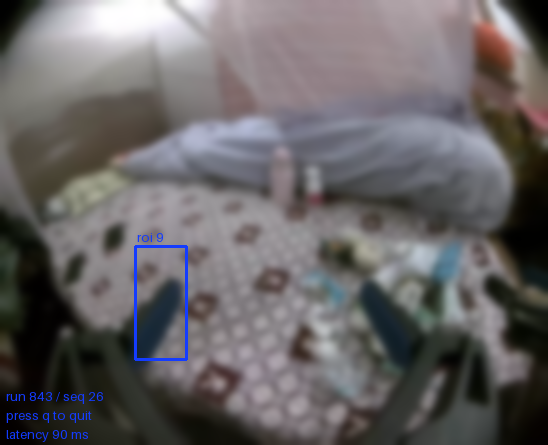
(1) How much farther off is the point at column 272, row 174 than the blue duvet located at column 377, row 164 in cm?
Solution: 12.5cm
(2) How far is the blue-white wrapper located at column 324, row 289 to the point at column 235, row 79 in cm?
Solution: 169.6cm
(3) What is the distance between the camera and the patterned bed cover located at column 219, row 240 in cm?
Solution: 50.2cm
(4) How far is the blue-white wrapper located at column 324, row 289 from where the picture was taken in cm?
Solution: 32.6cm
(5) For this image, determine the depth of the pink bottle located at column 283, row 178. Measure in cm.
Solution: 56.4cm
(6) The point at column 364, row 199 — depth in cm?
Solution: 56.3cm
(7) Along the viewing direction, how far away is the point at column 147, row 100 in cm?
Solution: 142.9cm
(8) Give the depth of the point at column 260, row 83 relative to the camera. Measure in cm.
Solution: 46.0cm
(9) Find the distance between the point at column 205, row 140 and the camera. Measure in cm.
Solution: 78.4cm
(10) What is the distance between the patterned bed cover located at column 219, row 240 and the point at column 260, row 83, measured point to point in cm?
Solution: 41.9cm
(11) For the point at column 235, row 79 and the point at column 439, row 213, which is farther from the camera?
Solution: The point at column 235, row 79
